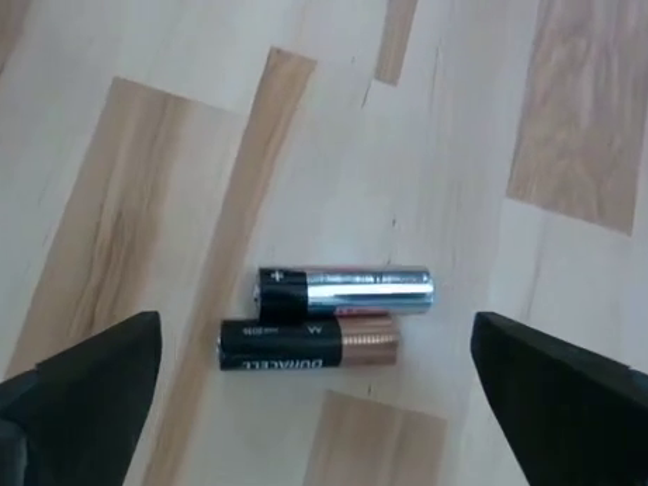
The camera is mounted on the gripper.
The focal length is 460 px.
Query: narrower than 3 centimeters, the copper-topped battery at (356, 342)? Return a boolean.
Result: True
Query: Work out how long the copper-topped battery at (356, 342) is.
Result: 5.0 centimeters.
